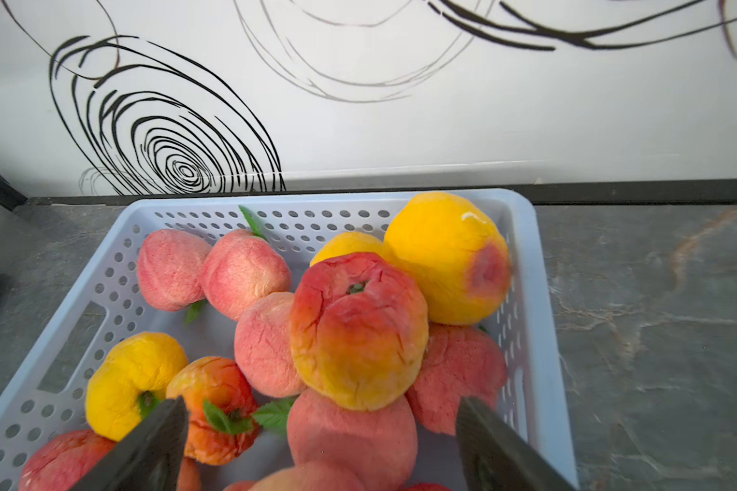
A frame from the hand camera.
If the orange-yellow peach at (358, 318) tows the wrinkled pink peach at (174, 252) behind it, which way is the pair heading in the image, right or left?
Right.
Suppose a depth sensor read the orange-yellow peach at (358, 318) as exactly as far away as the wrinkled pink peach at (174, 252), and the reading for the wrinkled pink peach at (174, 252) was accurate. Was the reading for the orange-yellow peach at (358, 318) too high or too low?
Too high.
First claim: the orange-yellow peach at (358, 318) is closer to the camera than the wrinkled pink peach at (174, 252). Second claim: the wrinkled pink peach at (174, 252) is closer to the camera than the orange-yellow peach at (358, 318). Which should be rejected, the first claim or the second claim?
The second claim.
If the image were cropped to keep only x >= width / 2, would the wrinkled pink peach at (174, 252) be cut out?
Yes.
